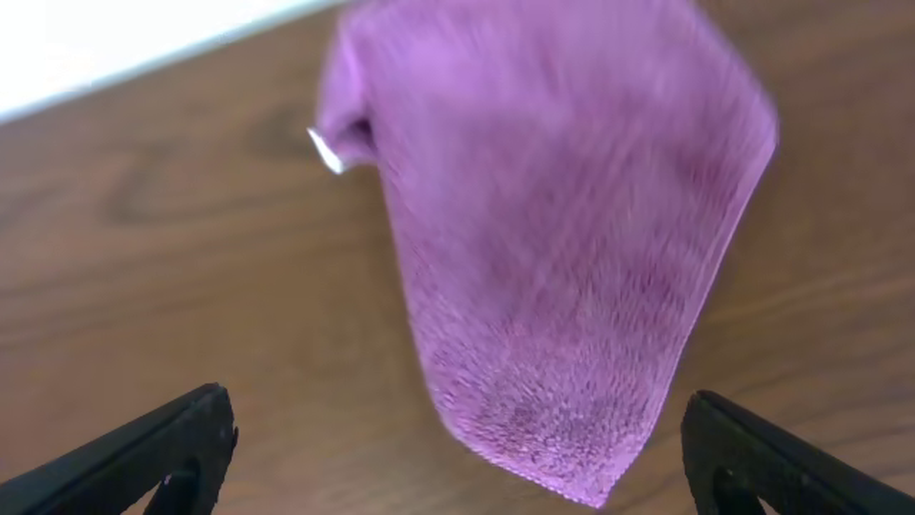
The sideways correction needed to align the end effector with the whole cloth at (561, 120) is 0.046 meters to the right.
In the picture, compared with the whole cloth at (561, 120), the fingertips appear lower.
